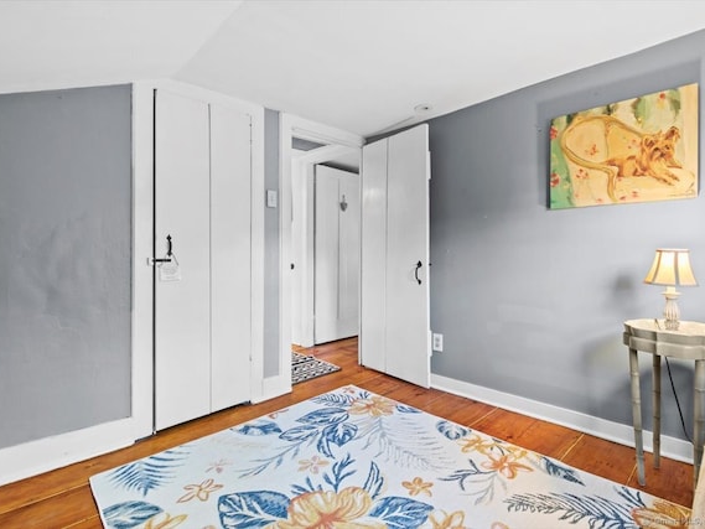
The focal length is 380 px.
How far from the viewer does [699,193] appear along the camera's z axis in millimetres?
1833

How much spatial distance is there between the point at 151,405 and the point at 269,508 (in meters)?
1.11

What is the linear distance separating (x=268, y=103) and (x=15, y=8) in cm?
158

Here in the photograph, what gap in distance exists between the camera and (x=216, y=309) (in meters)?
2.56

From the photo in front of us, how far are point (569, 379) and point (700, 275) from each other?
88cm

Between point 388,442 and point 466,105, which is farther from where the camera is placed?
point 466,105

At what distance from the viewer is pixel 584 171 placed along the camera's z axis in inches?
85.8

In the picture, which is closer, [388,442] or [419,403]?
[388,442]

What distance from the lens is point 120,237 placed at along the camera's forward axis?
2.17 meters

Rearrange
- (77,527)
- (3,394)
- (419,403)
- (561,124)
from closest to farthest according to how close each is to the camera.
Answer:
(77,527) < (3,394) < (561,124) < (419,403)

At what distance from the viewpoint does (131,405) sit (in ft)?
7.25

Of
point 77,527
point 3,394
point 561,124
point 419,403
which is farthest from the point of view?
point 419,403

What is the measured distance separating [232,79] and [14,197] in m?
1.32

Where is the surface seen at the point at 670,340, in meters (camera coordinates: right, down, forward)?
(1.38, 0.33, 1.61)

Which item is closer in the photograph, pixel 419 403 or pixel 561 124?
pixel 561 124

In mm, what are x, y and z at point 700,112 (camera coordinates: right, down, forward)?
(1707, -748, 1827)

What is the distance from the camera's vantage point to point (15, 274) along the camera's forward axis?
1.87 m

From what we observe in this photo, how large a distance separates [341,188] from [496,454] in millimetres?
3460

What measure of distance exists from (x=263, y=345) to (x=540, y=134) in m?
2.38

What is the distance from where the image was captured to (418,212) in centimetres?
293

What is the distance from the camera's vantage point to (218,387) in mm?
2571

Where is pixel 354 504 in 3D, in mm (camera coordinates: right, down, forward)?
(11, 1019, 1603)

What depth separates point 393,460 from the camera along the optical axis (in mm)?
1943
